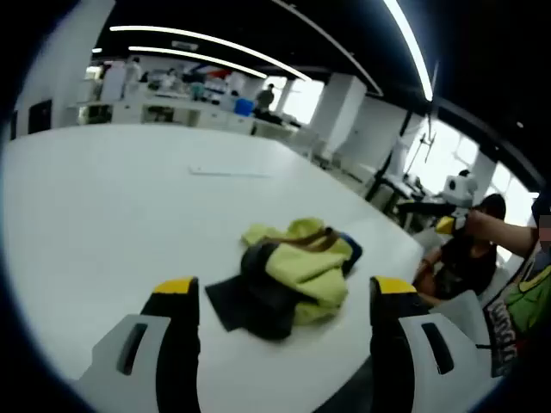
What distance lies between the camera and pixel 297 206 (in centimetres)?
53.3

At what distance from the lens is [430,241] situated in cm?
126.4

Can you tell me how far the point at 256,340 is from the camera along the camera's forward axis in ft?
0.585

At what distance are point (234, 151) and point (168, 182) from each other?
1.393 feet

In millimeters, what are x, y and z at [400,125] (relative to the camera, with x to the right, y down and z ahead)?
(3021, -1958, 3682)

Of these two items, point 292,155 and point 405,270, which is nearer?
point 405,270

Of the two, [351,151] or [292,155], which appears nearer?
[292,155]

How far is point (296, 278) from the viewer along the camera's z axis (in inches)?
8.50

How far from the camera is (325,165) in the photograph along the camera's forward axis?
3.672 m

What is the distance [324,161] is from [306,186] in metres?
3.179

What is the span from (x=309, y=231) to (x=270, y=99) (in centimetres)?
489.2

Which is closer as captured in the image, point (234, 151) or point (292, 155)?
point (234, 151)

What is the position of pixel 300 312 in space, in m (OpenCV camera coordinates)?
(0.024, 0.150, 0.214)

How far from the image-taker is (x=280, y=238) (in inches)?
13.20

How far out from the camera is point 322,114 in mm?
4144

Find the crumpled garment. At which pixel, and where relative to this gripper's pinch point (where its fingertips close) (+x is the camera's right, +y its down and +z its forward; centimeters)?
(293, 275), offset (1.6, 4.3, 9.4)

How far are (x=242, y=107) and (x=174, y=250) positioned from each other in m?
2.658

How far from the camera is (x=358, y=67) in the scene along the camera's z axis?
2842 mm
